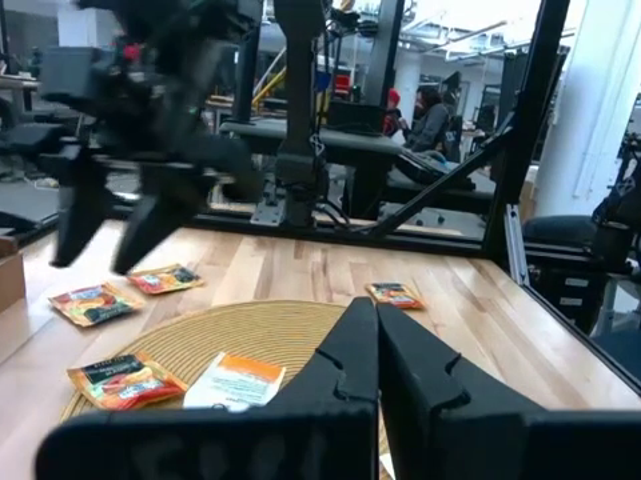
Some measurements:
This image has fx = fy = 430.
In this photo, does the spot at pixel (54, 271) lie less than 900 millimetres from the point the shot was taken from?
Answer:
Yes
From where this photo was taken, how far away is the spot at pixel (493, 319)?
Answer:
The depth is 555 millimetres.
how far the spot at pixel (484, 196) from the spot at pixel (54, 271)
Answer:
Straight line: 708 millimetres.
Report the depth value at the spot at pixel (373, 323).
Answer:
Roughly 90 millimetres.
